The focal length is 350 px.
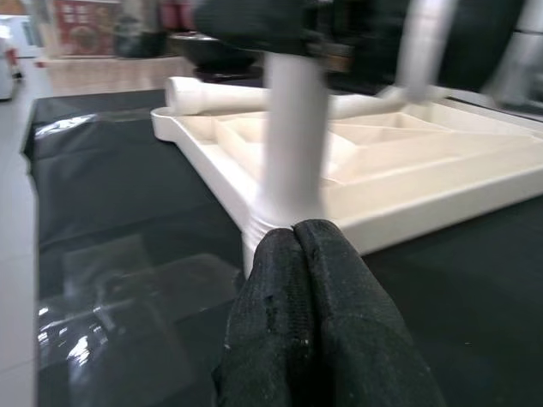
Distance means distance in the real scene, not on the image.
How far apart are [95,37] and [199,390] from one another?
1205 millimetres

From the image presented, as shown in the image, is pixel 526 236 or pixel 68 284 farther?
pixel 526 236

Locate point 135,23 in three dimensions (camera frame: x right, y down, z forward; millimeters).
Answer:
(-446, -589, 1123)

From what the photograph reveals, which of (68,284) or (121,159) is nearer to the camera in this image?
(68,284)

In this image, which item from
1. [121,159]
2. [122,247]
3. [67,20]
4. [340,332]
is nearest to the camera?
[340,332]

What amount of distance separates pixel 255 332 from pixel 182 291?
7.29 inches

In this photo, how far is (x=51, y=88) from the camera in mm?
1040

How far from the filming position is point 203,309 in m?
0.22

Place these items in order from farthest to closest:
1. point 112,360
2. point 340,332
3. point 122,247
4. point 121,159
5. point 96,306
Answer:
point 121,159 → point 122,247 → point 96,306 → point 112,360 → point 340,332

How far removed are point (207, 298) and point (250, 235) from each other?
5.2 cm

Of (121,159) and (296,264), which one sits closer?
(296,264)

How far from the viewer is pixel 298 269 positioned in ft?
0.24

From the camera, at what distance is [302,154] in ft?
0.59

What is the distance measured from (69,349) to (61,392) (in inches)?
1.06

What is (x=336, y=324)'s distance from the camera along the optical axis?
5.9 centimetres

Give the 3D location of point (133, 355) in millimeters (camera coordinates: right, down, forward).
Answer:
(-77, 85, 193)

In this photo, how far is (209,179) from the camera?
0.34 m

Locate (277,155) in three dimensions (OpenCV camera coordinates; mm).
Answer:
(3, -26, 186)

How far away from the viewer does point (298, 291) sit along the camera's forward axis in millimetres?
66

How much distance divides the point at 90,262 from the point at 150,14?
3.908 ft

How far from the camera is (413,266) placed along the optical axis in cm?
25.4

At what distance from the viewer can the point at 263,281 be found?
7.0 centimetres

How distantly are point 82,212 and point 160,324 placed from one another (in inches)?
6.42
